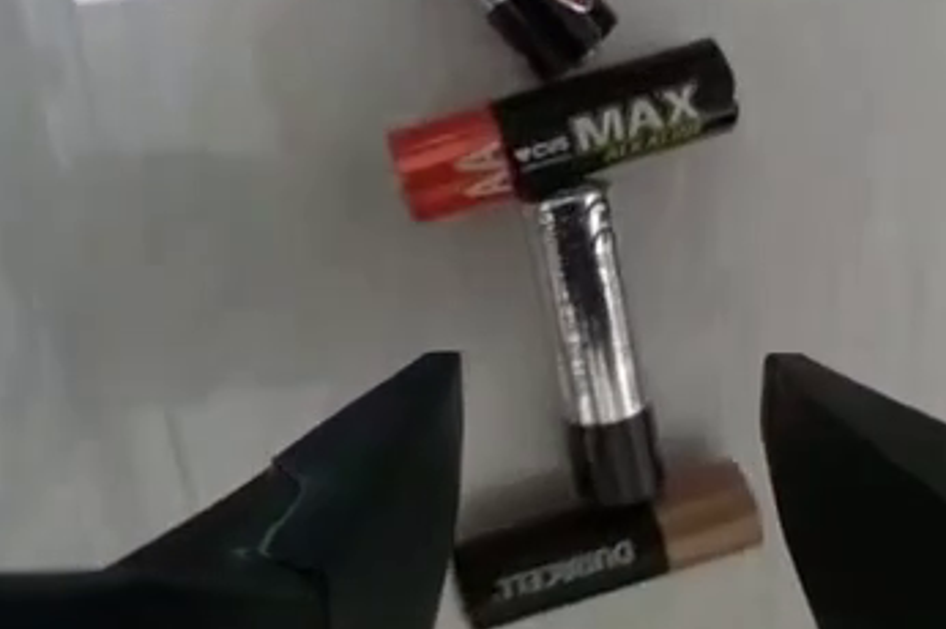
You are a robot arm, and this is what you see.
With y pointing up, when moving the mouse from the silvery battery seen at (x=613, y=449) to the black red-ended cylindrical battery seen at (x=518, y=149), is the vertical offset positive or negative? Positive.
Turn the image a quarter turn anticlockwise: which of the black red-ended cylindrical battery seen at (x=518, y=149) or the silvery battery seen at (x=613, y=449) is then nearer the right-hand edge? The silvery battery.
